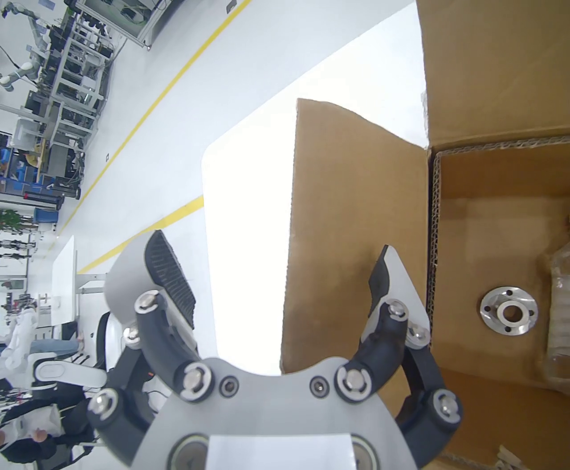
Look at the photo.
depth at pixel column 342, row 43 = 102.0 centimeters
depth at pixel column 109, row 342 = 166.4 centimeters
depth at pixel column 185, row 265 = 167.7 centimeters
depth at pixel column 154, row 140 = 215.5 centimeters
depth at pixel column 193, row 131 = 173.9 centimeters
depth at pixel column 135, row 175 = 239.3 centimeters
